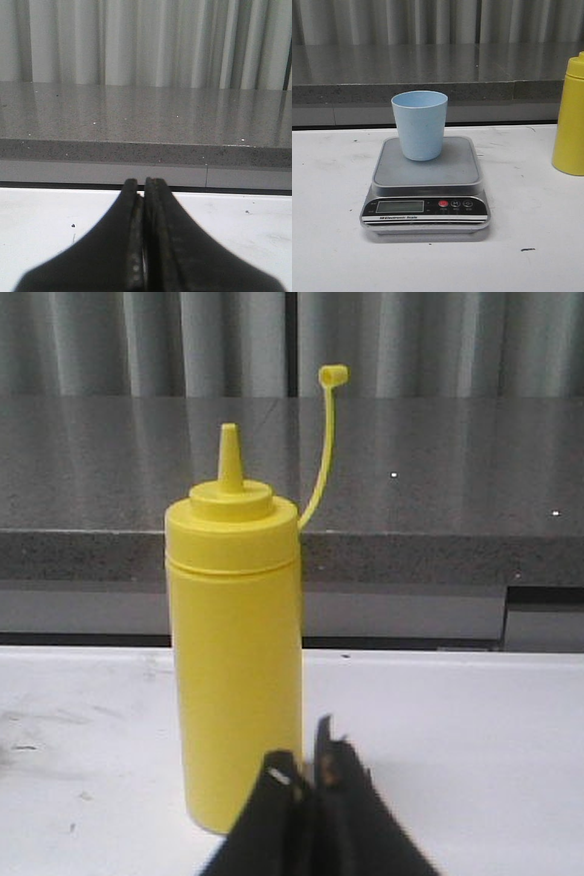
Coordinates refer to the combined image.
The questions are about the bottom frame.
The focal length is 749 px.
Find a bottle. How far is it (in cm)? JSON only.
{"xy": [236, 642], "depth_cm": 32.6}
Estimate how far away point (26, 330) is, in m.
1.123
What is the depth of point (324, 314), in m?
1.066
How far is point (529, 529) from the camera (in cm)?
52.8
